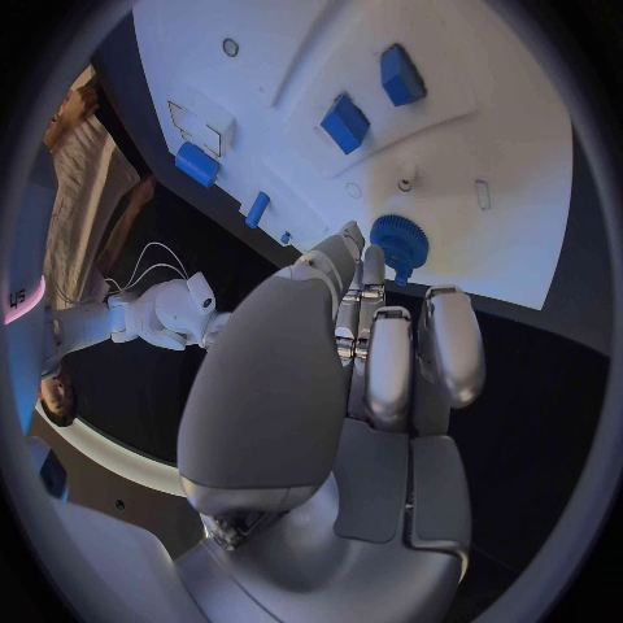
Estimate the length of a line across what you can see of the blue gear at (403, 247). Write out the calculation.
Physical size ≈ 5.4 cm
Opposite edges: (384, 216), (416, 268)
Apparent size = sqrt((416 - 384)^2 + (268 - 216)^2) = 61 px
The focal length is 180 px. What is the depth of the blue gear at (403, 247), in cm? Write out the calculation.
Depth = focal length * physical size / apparent size = 180 * 5.4 / 61 = 15.9 cm
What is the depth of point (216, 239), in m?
0.609
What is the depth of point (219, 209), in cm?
42.9
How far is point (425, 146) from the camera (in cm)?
7.4
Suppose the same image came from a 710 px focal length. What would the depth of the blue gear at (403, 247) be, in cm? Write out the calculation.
Depth = focal length * physical size / apparent size = 710 * 5.4 / 61 = 62.9 cm
